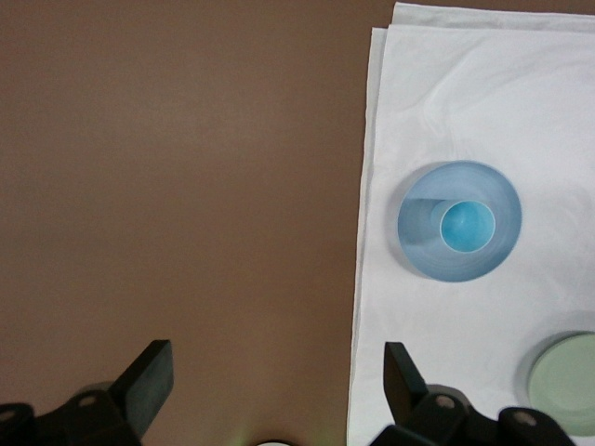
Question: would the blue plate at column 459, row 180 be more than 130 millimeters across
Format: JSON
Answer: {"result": true}

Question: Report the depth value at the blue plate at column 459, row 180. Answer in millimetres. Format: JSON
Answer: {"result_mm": 573}

